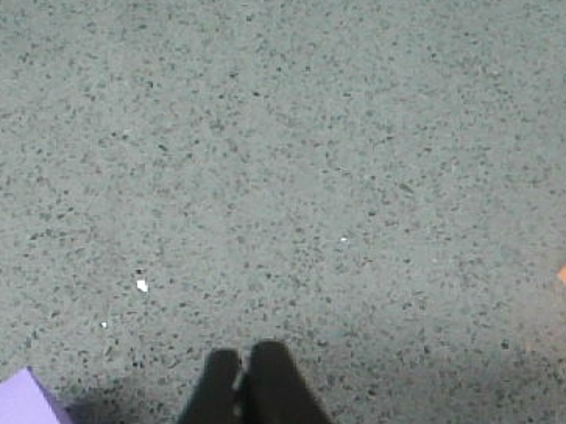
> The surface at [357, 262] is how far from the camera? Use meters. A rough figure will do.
0.31
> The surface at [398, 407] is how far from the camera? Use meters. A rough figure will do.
0.29
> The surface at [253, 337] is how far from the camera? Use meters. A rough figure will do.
0.30
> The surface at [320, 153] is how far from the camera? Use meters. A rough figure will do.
0.33
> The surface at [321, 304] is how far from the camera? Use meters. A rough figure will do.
0.30
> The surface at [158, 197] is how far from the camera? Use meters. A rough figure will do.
0.32
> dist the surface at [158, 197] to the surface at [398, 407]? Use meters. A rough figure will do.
0.13
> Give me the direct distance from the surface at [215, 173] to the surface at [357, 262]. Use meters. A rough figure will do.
0.07
